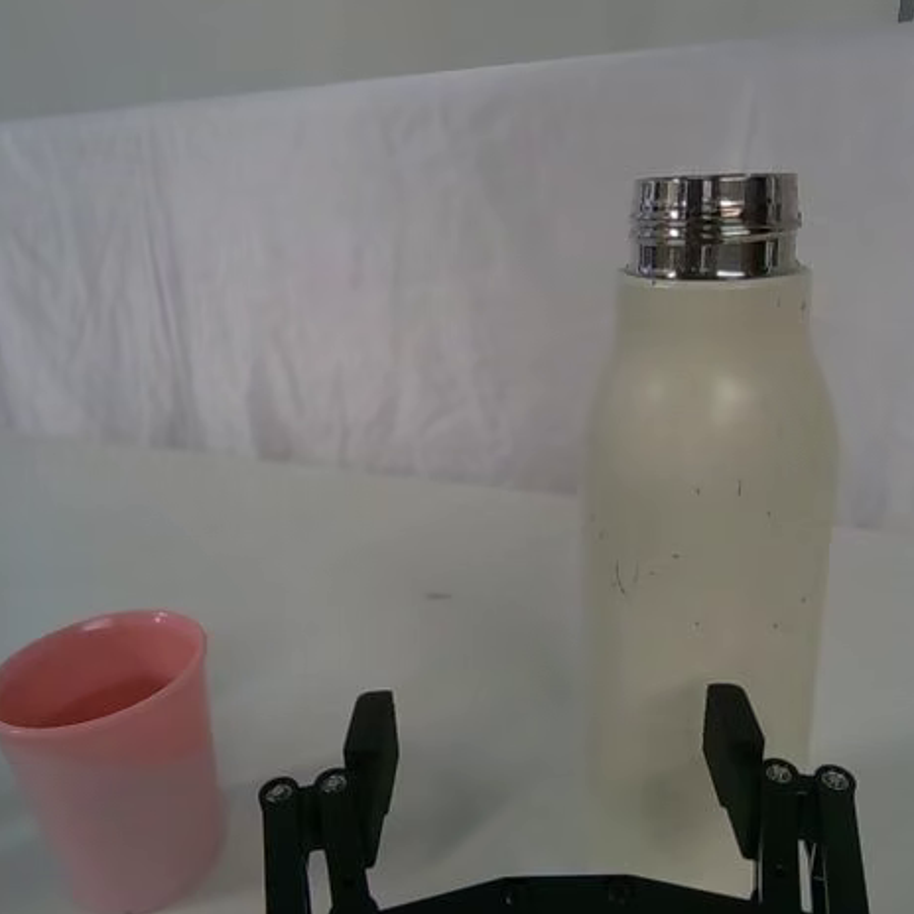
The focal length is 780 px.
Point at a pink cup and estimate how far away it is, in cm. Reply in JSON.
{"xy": [156, 814], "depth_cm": 24.9}
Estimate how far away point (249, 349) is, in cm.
73.6
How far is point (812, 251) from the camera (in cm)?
52.7
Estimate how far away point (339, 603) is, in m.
0.462
